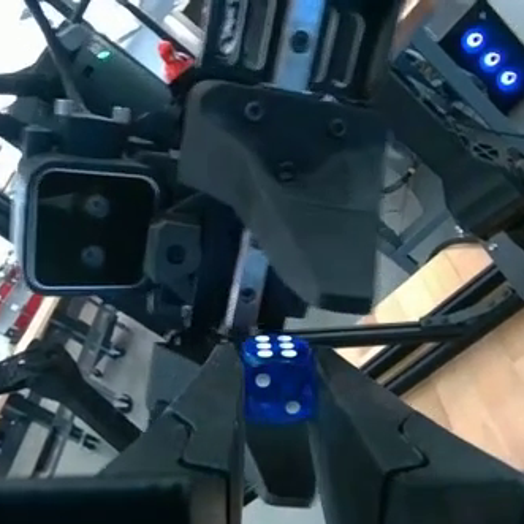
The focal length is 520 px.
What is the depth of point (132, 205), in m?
0.176
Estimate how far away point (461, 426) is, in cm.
56.7
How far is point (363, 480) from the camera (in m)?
0.069
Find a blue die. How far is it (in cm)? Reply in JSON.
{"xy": [276, 355], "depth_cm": 9.9}
